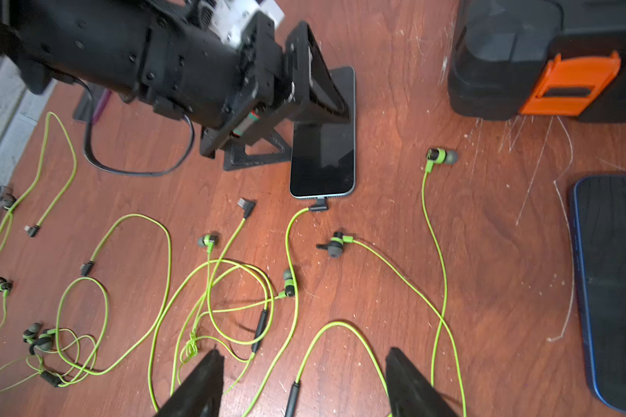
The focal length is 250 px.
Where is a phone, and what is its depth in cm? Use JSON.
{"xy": [323, 144], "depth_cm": 27.0}
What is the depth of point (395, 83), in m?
0.266
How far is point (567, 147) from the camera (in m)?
0.201
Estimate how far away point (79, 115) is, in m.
0.455
